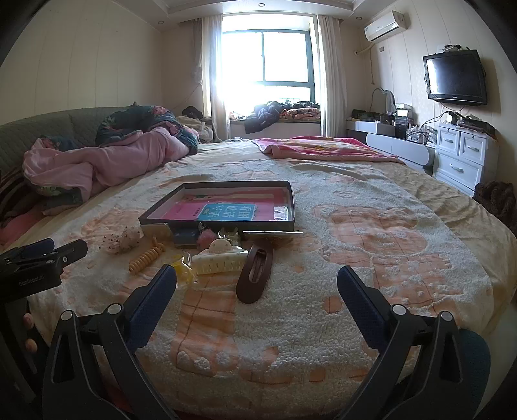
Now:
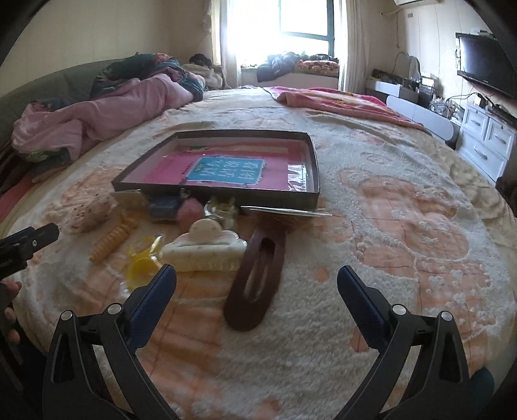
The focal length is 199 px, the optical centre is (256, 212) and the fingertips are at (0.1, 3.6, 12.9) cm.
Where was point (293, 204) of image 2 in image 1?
[277, 229]
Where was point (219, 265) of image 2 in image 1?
[231, 265]
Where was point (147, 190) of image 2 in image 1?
[170, 224]
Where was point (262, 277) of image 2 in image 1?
[259, 271]
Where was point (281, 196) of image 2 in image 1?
[269, 225]
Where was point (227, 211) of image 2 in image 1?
[233, 236]
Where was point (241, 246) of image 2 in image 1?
[245, 253]
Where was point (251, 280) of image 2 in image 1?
[252, 273]
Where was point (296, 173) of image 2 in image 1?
[280, 212]
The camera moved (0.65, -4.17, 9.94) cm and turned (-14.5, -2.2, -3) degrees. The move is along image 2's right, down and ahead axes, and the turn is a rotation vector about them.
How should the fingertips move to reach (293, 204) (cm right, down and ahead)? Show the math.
Same point in image 1: (277, 229)
Lens distortion: small
Corrected for the turn = (277, 229) rotated by (14.5, 2.2, 3) degrees = (285, 180)
Shift in y = 180 - 204 = -24 px
Pixels from centre = 180 - 212 = -32 px
Depth = (focal length * move down - pixels from centre * move ahead) / shift = (199 * (-4.17) - (-32) * 9.94) / (-24) = (-829.83 - (-318.08)) / (-24) = -511.75 / (-24) = 21.3 cm
Right of the camera = (x - centre x) * depth / focal length = (293 - 256) * 21.3 / 199 = 4.0 cm
Down from the camera = (y - centre y) * depth / focal length = (204 - 212) * 21.3 / 199 = -0.9 cm
Offset = (right, down, depth) - fingertips = (4.0, -0.9, 21.3) - (0.1, 3.6, 12.9) = (3.9, -4.5, 8.4) cm
Between the fingers? no
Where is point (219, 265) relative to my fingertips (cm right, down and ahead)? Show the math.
Same point in image 1: (231, 265)
Lens distortion: small
Corrected for the turn = (231, 265) rotated by (14.5, 2.2, 3) degrees = (238, 212)
Shift in y = 212 - 265 = -53 px
Pixels from centre = 212 - 212 = 0 px
Depth = (focal length * move down - pixels from centre * move ahead) / shift = (199 * (-4.17) - 0 * 9.94) / (-53) = (-829.83 - 0) / (-53) = -829.83 / (-53) = 15.7 cm
Right of the camera = (x - centre x) * depth / focal length = (219 - 256) * 15.7 / 199 = -2.9 cm
Down from the camera = (y - centre y) * depth / focal length = (265 - 212) * 15.7 / 199 = 4.2 cm
Offset = (right, down, depth) - fingertips = (-2.9, 4.2, 15.7) - (0.1, 3.6, 12.9) = (-3.0, 0.6, 2.8) cm
Between the fingers? no
